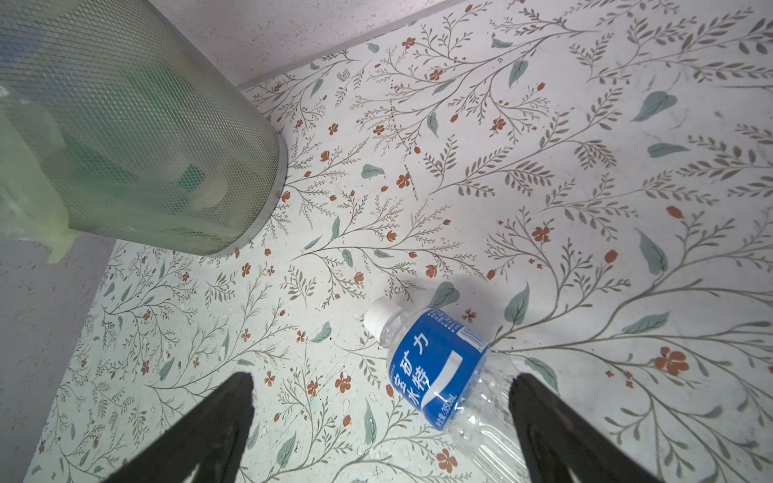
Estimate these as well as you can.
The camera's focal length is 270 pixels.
- Is the bottle further left than the gripper is?
- No.
- What distance is the blue label from the robot's fingertips?
- My estimate: 9 cm.
- what depth is the bottle at
- About 17 cm.
